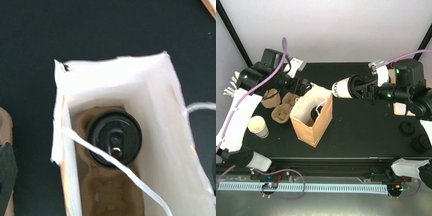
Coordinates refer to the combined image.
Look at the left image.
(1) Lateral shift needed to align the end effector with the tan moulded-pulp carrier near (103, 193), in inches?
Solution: Roughly 0.8 inches to the left.
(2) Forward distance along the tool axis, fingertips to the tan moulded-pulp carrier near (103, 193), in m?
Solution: 0.212 meters forward.
